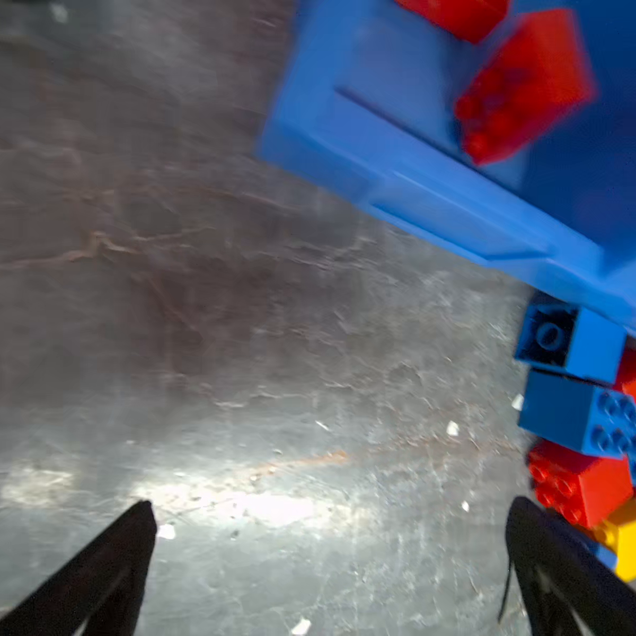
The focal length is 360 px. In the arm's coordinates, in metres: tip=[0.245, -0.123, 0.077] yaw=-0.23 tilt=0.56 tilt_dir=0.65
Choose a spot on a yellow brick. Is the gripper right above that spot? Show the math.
Yellow brick: at (629, 531)
Where the gripper would land: (274, 430)
Error right in the picture ≈ 0.199 m
Error up in the picture ≈ -0.072 m
Picture right, in the arm's axes = (cos(yaw), sin(yaw)) = (cos(-0.23), sin(-0.23)) = (0.974, -0.228)
Picture up, in the arm's axes = (-sin(yaw), cos(yaw)) = (0.228, 0.974)
Move = error right × picture right + error up × picture up = 0.199 × (0.974, -0.228) + (-0.072) × (0.228, 0.974) = (0.177, -0.115) m
Goal = tip + move = (0.245, -0.123) + (0.177, -0.115) = (0.422, -0.238) m
Distance to move = √(0.177² + (-0.115)²) = 0.211 m
Lined up (within 0.02 m)? 0.211 ≥ 0.02, so no
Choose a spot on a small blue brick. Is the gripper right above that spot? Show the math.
Small blue brick: at (573, 343)
Where the gripper would land: (274, 430)
Error right in the picture ≈ 0.144 m
Error up in the picture ≈ 0.033 m
Picture right, in the arm's axes = (cos(yaw), sin(yaw)) = (cos(-0.23), sin(-0.23)) = (0.974, -0.228)
Picture up, in the arm's axes = (-sin(yaw), cos(yaw)) = (0.228, 0.974)
Move = error right × picture right + error up × picture up = 0.144 × (0.974, -0.228) + 0.033 × (0.228, 0.974) = (0.148, -0.001) m
Goal = tip + move = (0.245, -0.123) + (0.148, -0.001) = (0.393, -0.124) m
Distance to move = √(0.148² + (-0.001)²) = 0.148 m
Lined up (within 0.02 m)? 0.148 ≥ 0.02, so no
